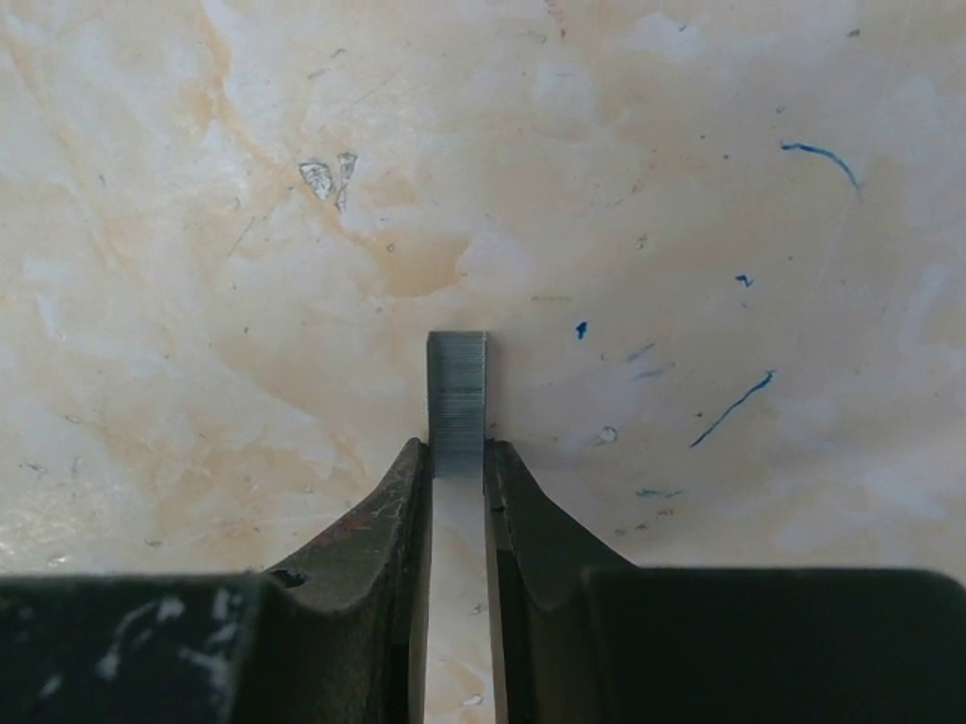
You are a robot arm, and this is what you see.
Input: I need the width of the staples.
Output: 13 mm.
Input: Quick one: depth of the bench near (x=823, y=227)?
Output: 133 mm.
